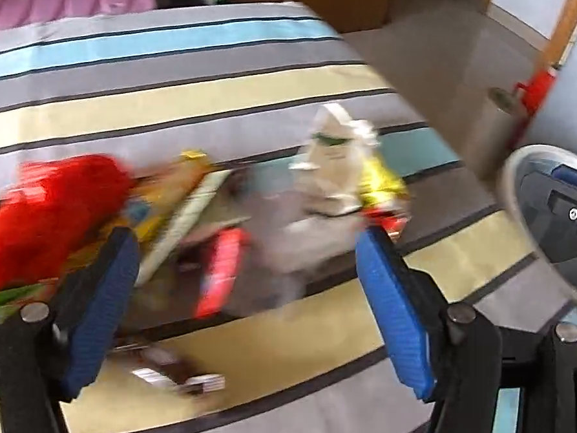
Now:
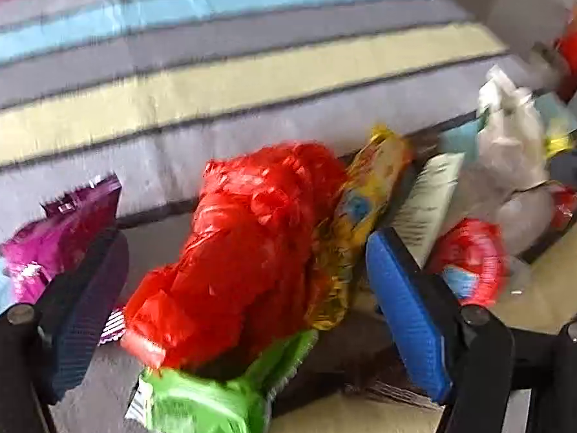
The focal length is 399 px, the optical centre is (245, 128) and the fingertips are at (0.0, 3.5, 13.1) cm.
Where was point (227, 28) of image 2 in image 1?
[109, 69]
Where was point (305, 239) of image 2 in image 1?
[73, 223]
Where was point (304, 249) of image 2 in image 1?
[69, 229]
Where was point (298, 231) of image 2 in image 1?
[66, 217]
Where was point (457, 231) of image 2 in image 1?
[213, 238]
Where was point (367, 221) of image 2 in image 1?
[150, 221]
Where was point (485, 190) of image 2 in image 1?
[294, 210]
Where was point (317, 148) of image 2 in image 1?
[100, 162]
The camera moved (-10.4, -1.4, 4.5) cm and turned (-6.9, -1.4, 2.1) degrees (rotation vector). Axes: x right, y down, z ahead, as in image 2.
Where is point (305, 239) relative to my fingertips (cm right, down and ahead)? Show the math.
Match in image 1: (73, 223)
Lens distortion: too large to triangulate
Estimated depth ≈ 14.3 cm
Right of the camera ≈ 2.3 cm
Down from the camera ≈ 4.1 cm
Offset = (right, down, depth) − fingertips = (2.3, 4.1, 14.3) − (0.0, 3.5, 13.1) = (2.3, 0.6, 1.2) cm
Would the fingertips close on that exact spot? maybe
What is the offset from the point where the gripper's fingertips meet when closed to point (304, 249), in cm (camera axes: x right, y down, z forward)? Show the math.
Match in image 1: (69, 229)
Lens distortion: too large to triangulate
Estimated depth ≈ 14.2 cm
Right of the camera ≈ 2.2 cm
Down from the camera ≈ 4.5 cm
Offset = (right, down, depth) − fingertips = (2.2, 4.5, 14.2) − (0.0, 3.5, 13.1) = (2.2, 1.0, 1.1) cm
Would the fingertips close on that exact spot? maybe
